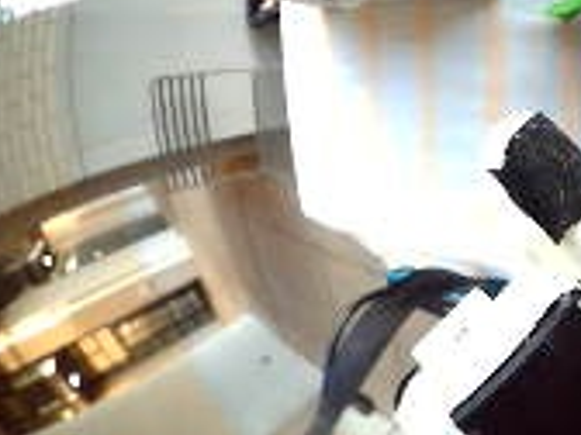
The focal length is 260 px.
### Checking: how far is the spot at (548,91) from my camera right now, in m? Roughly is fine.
Roughly 0.12 m

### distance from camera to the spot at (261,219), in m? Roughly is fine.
Roughly 2.53 m

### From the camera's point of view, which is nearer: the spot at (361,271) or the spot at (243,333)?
The spot at (361,271)

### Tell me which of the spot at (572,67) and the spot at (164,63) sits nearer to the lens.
The spot at (572,67)

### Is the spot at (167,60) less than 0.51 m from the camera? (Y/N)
N

